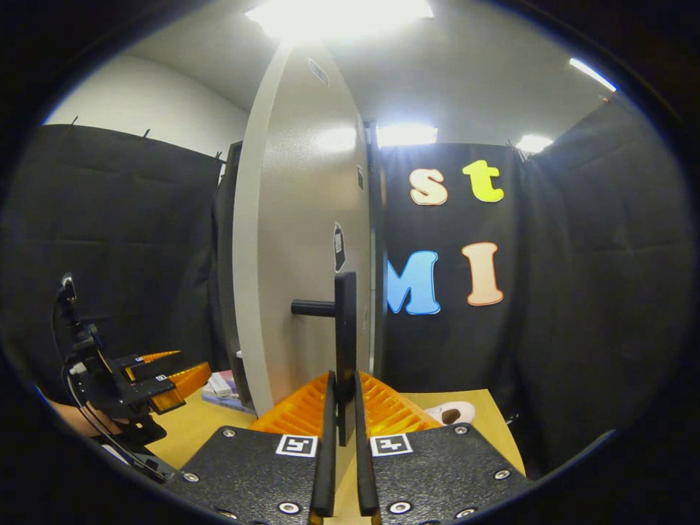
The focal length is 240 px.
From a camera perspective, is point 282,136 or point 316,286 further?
point 316,286

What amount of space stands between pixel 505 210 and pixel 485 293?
0.454 meters

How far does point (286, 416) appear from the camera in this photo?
7.9 centimetres

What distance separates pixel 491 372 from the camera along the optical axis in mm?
789

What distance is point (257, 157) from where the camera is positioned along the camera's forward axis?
0.103 metres

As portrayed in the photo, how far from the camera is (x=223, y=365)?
0.847 m

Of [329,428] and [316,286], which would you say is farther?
[316,286]

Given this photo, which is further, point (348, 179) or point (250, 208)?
point (348, 179)

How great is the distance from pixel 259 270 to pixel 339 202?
0.512 ft

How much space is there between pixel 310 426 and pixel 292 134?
183mm

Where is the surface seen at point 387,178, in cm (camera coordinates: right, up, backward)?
(19.0, 48.0, -109.8)

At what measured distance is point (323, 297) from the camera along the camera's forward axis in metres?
0.182

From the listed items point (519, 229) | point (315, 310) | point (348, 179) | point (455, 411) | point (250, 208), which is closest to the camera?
point (250, 208)

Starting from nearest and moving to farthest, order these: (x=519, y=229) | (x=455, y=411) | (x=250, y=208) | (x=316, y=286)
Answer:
(x=250, y=208), (x=316, y=286), (x=455, y=411), (x=519, y=229)

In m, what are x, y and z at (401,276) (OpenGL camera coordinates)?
(0.222, -0.069, -0.991)

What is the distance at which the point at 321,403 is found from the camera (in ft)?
0.319

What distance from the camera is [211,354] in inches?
34.23

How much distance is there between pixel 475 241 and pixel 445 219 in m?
0.176

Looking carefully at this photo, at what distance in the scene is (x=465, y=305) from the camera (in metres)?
0.890

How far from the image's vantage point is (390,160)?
1117 mm

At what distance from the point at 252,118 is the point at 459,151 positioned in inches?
50.23

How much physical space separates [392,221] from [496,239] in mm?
494

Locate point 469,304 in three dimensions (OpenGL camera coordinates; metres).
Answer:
(0.506, -0.198, -0.886)
